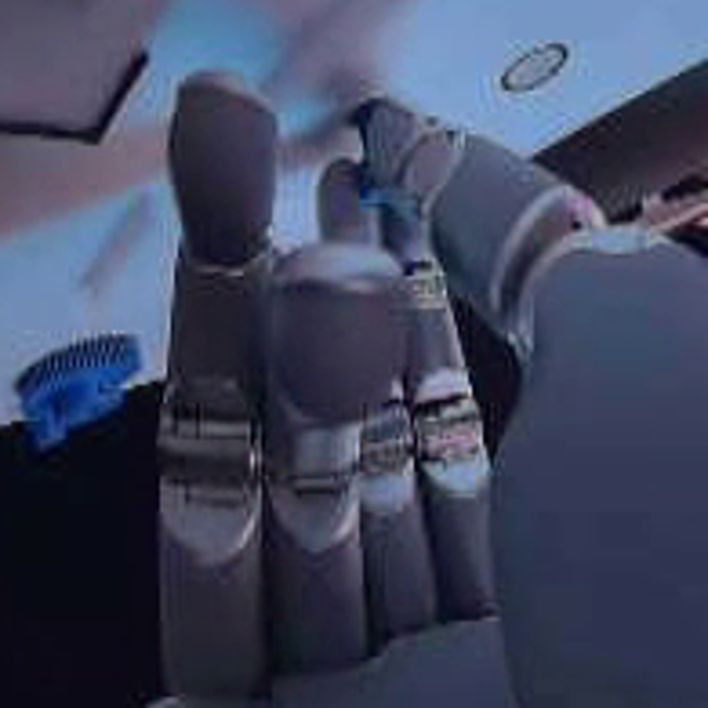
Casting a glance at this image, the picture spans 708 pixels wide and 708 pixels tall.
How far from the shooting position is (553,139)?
0.213 metres

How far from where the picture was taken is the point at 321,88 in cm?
11.4

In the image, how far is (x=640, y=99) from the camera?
0.654ft

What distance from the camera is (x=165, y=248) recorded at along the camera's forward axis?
0.163 meters

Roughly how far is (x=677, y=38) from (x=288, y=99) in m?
0.151

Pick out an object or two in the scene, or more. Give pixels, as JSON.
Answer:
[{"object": "gear", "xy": [81, 386]}]

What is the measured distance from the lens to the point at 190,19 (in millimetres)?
82

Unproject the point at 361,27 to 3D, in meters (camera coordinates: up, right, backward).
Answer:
(0.055, -0.001, -0.097)

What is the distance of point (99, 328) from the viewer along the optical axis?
204mm

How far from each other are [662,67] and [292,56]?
0.552 ft

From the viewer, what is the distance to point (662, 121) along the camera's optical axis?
246mm

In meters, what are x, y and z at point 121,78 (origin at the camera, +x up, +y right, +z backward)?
(0.032, -0.037, -0.069)

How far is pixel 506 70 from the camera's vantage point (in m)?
0.133
